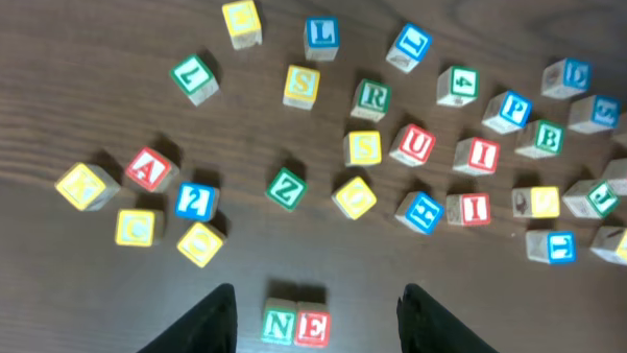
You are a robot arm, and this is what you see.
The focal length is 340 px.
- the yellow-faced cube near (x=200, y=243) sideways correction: Left by 10.1 cm
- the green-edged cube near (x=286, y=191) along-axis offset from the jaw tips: 20.5 cm
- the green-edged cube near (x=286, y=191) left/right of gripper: Left
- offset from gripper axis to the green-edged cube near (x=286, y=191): Left by 2.6 cm and down by 7.2 cm
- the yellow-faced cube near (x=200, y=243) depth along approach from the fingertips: 17.5 cm
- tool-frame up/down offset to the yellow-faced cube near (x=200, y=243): Down by 10.8 cm
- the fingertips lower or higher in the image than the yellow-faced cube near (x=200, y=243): Lower
